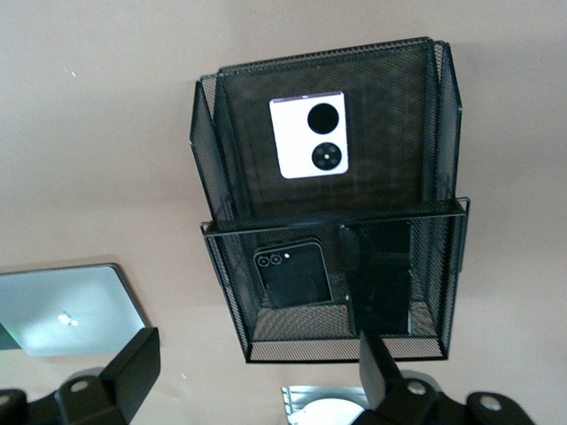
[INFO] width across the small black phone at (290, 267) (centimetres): 7.1
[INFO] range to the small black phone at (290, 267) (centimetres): 36.9
